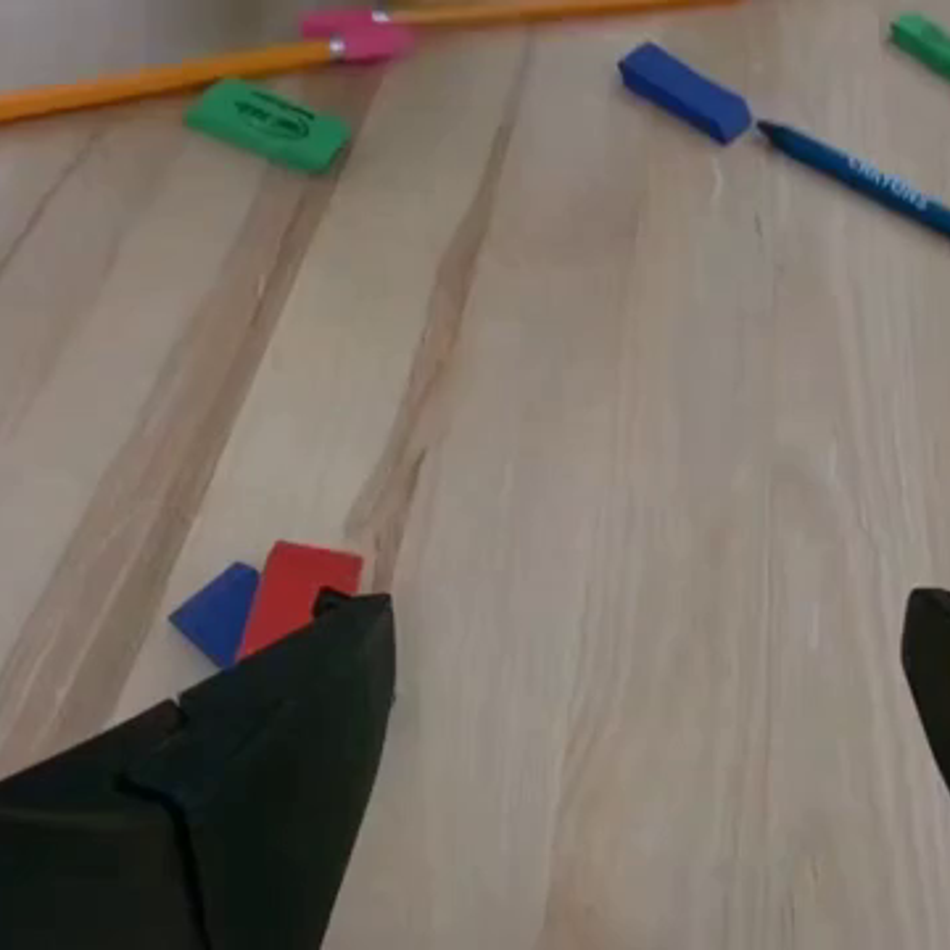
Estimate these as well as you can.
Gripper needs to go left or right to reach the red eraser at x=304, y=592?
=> Hmm, left.
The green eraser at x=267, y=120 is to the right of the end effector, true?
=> no
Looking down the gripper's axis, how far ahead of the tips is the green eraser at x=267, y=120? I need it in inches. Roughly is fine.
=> Something like 7 in.
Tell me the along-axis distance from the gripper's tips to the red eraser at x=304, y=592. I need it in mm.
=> The red eraser at x=304, y=592 is 64 mm ahead.
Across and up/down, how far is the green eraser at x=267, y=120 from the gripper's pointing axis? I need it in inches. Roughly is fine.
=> Shift 4 in to the left and 3 in up.
